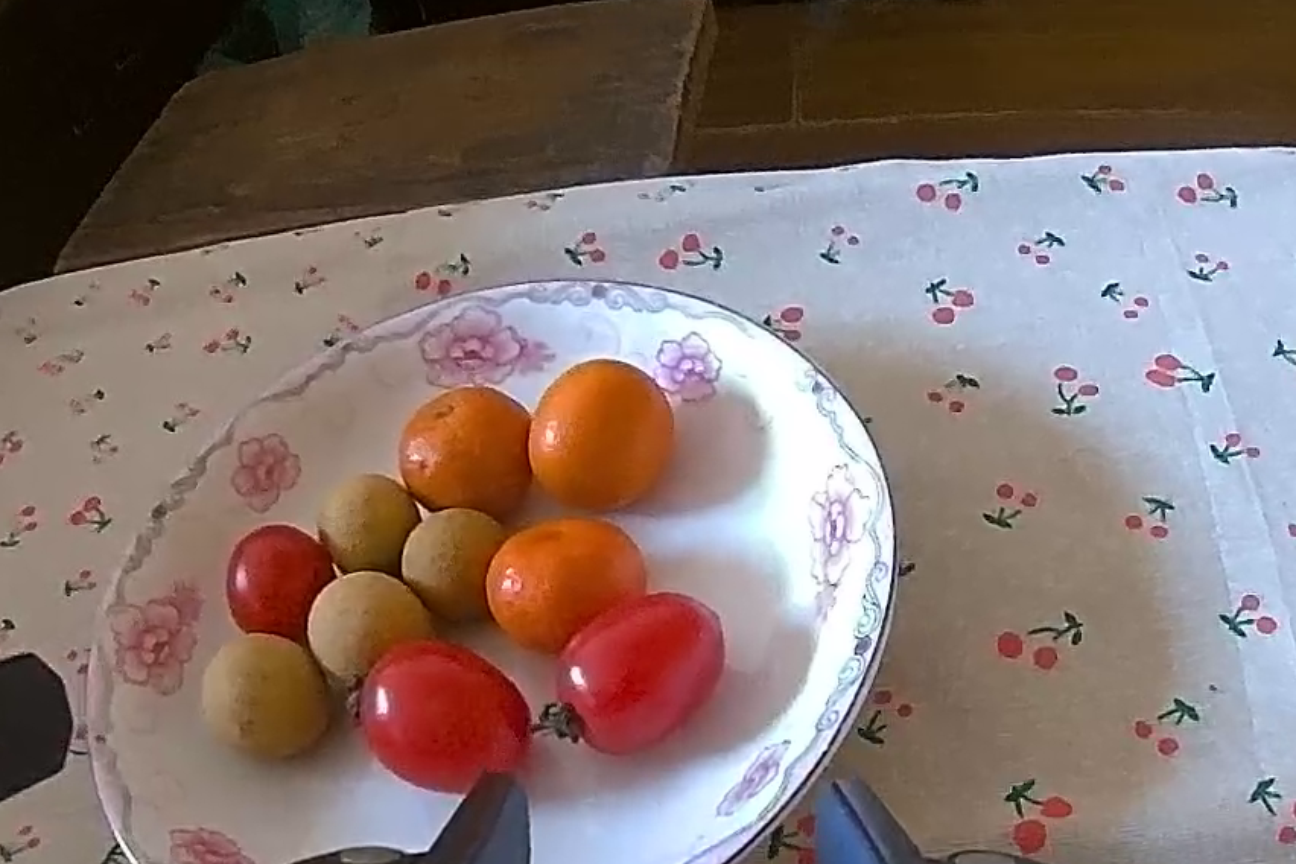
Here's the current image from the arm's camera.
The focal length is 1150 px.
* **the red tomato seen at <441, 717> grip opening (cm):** 3.5
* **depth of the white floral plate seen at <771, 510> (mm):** 253
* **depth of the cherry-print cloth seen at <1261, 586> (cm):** 22.8
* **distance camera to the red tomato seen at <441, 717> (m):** 0.217
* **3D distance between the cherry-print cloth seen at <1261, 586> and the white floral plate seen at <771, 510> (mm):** 112
